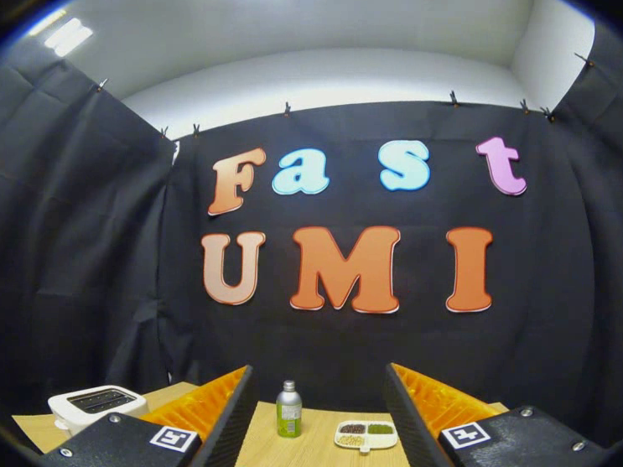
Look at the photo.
- What depth would a depth sensor at the camera report for the table at pixel (314, 454)? Tell me briefly.
- 42.7 cm or so.
- Compared with point (392, 313), is point (352, 186) farther from the camera? (Y/N)
- Y
- Check whether point (470, 381) lies at a greater depth than point (469, 128). (Y/N)
- N
